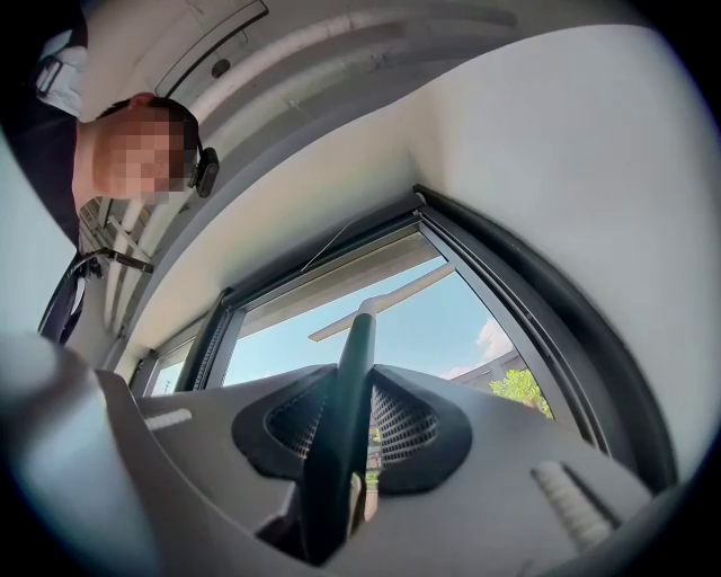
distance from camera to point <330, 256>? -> roughly 48.5 cm
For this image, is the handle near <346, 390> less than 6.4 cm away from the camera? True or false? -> false
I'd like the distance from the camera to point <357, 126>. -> roughly 36.8 cm
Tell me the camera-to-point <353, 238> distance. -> roughly 48.2 cm
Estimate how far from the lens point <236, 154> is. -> roughly 47.1 cm
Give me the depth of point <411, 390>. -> roughly 7.1 cm
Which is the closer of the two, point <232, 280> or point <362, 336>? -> point <362, 336>
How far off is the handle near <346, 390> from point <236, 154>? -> roughly 82.3 cm
